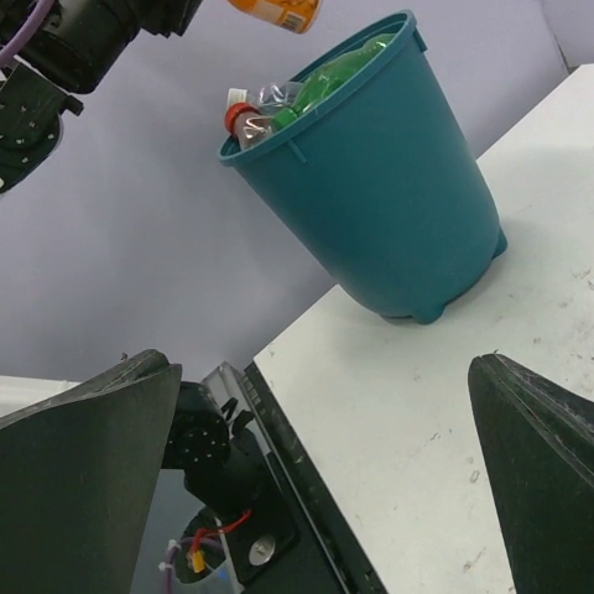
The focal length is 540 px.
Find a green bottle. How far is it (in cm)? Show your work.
Position in the image: (334, 73)
Edge pixels: (272, 120), (388, 33)
Size in pixels = sqrt((388 - 272)^2 + (120 - 33)^2) = 145 px
True size ≈ 13.2 cm
Distance = focal length * true size / size in pixels = 540 * 13.2 / 145 = 49.2 cm
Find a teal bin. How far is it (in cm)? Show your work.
Position in the image: (364, 176)
Edge pixels: (310, 251), (452, 114)
Size in pixels = sqrt((452 - 310)^2 + (251 - 114)^2) = 197 px
True size ≈ 19.8 cm
Distance = focal length * true size / size in pixels = 540 * 19.8 / 197 = 54.3 cm
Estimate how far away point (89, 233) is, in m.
0.70
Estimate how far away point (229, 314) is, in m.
0.81
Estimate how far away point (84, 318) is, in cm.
73.1
